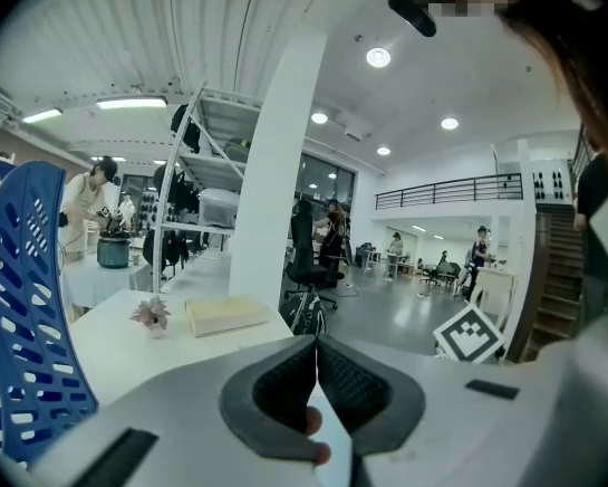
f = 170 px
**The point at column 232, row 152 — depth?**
About 40.5 in.

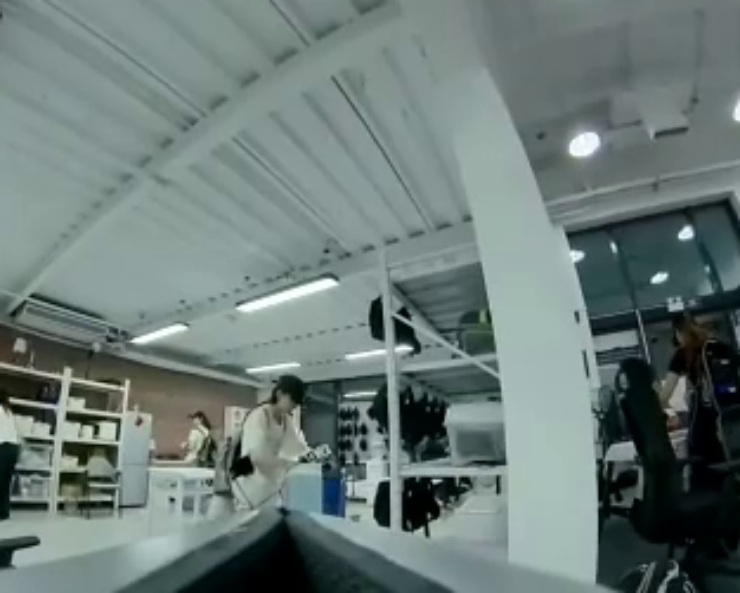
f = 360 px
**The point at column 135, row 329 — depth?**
About 180.7 in.

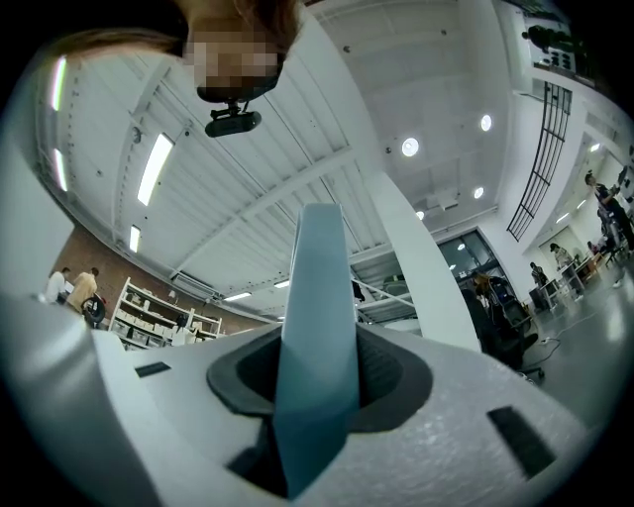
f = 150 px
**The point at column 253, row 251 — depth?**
About 113.6 in.

